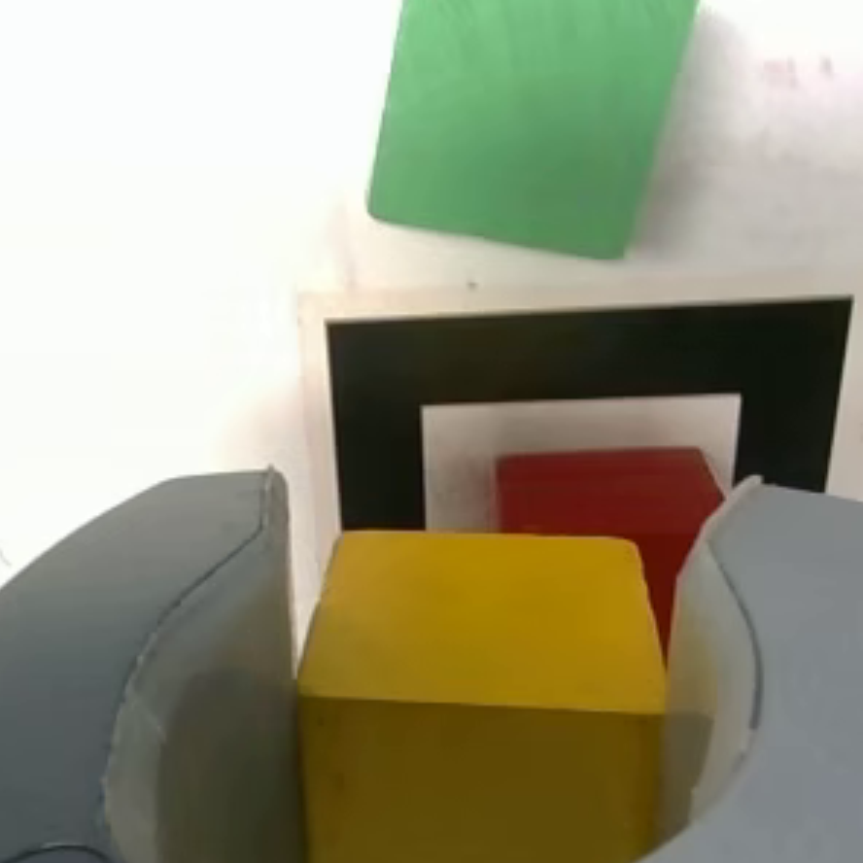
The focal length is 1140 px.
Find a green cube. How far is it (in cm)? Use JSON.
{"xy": [535, 74], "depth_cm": 16.1}
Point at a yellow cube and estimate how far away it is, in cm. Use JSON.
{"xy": [476, 782], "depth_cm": 12.2}
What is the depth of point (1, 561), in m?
0.26
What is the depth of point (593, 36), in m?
0.16
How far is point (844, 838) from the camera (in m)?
0.07
